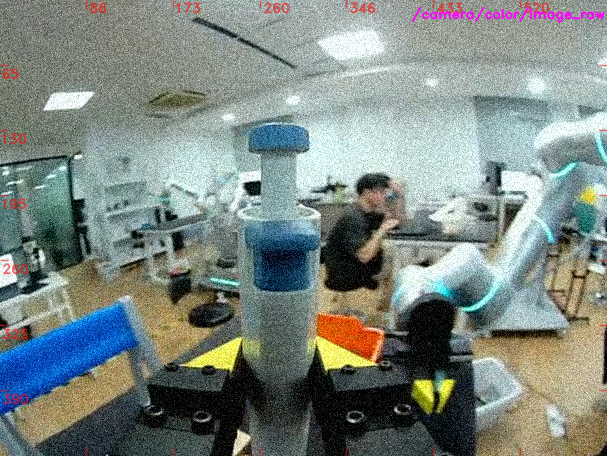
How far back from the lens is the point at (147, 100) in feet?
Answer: Around 11.1 feet
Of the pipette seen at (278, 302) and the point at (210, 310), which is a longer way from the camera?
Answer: The point at (210, 310)
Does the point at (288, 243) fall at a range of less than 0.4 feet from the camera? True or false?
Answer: True
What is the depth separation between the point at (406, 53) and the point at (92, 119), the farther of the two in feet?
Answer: Around 1.7 feet
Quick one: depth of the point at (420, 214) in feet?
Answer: Around 7.8 feet
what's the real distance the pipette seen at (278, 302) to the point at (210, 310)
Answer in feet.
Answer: Around 6.1 feet
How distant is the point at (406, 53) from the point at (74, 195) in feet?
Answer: Around 20.5 feet
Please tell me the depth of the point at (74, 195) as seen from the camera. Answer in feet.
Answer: Around 14.0 feet
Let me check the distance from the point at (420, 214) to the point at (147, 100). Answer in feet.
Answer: Around 12.7 feet
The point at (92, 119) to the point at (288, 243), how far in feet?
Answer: Around 16.5 feet
